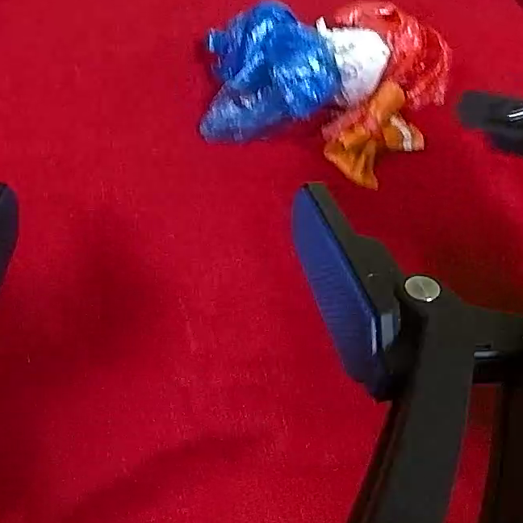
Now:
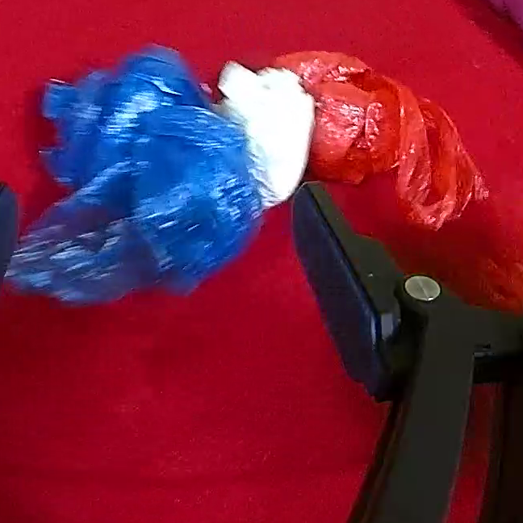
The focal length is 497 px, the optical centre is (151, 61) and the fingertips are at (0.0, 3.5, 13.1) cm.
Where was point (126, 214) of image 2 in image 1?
[267, 83]
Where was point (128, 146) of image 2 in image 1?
[264, 47]
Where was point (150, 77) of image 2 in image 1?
[271, 14]
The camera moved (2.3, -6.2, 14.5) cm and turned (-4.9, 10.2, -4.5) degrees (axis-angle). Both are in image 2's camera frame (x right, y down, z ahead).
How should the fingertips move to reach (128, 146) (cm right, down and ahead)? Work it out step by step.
Match in image 1: (264, 47)
Lens distortion: small
Without the rotation = (264, 47) rotated by (4.9, -10.2, 4.5) degrees = (176, 10)
Parallax in y = 10 − 146 = -136 px
Pixels from centre = 10 − 61 = -51 px
Depth = (focal length × move down − pixels from centre × move ahead) / parallax = (497 × (-6.2) − (-51) × 14.5) / (-136) = (-3081.4 − (-739.5)) / (-136) = -2341.9 / (-136) = 17.2 cm
Right of the camera = (x − centre x) × depth / focal length = (128 − 151) × 17.2 / 497 = -0.8 cm
Down from the camera = (y − centre y) × depth / focal length = (146 − 61) × 17.2 / 497 = 2.9 cm
Offset = (right, down, depth) − fingertips = (-0.8, 2.9, 17.2) − (0.0, 3.5, 13.1) = (-0.8, -0.6, 4.1) cm
Is that point where the fingertips would close? no
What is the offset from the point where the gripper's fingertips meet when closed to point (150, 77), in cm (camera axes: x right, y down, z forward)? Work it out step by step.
Match in image 1: (271, 14)
Lens distortion: small
Without the rotation = (271, 14) rotated by (4.9, -10.2, 4.5) degrees = (186, -22)
Parallax in y = -22 − 77 = -99 px
Pixels from centre = -22 − 61 = -83 px
Depth = (focal length × move down − pixels from centre × move ahead) / parallax = (497 × (-6.2) − (-83) × 14.5) / (-99) = (-3081.4 − (-1203.5)) / (-99) = -1877.9 / (-99) = 19.0 cm
Right of the camera = (x − centre x) × depth / focal length = (150 − 151) × 19.0 / 497 = 0.0 cm
Down from the camera = (y − centre y) × depth / focal length = (77 − 61) × 19.0 / 497 = 0.6 cm
Offset = (right, down, depth) − fingertips = (0.0, 0.6, 19.0) − (0.0, 3.5, 13.1) = (0.0, -2.9, 5.9) cm
Is that point where the fingertips would close? no
